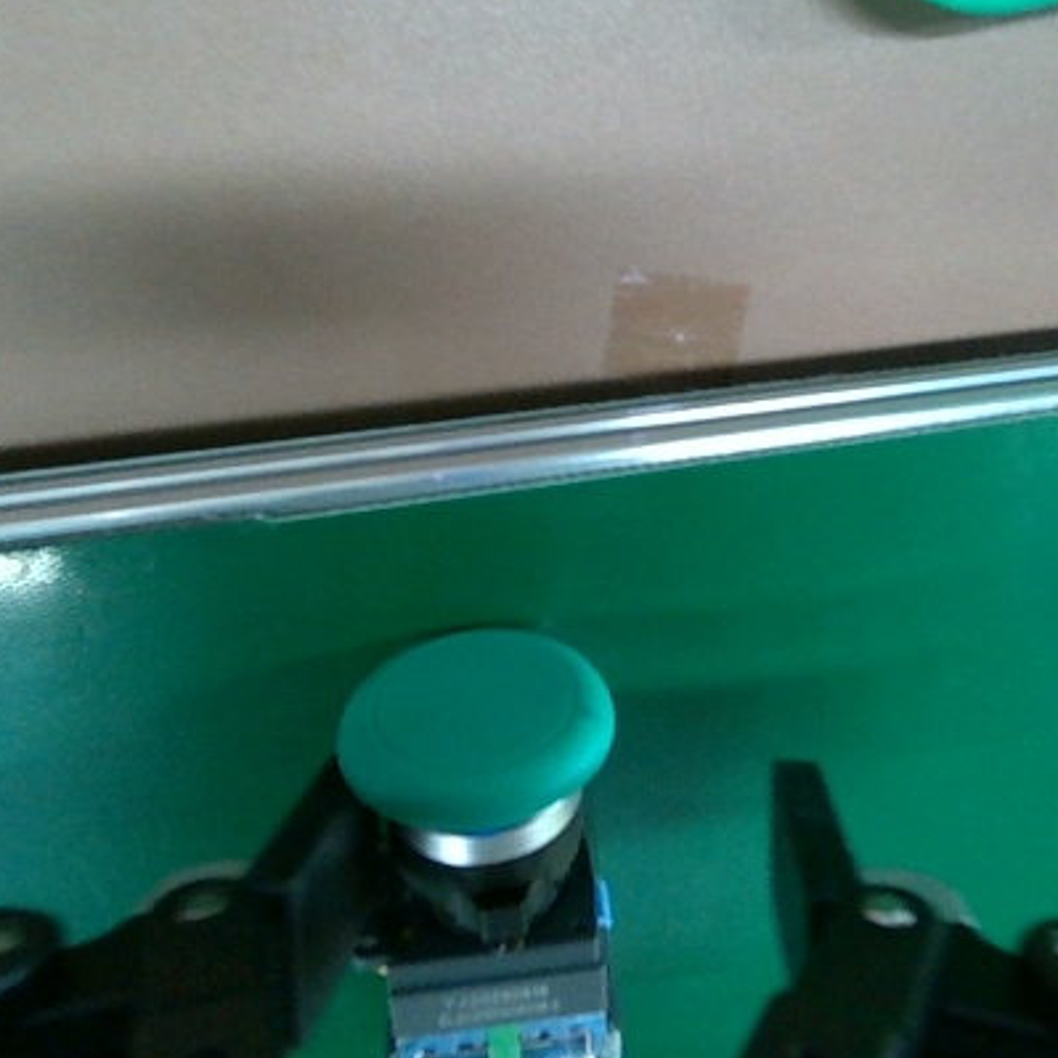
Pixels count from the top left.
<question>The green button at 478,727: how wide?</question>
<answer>3.7 cm</answer>
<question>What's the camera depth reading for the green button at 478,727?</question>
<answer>14.5 cm</answer>
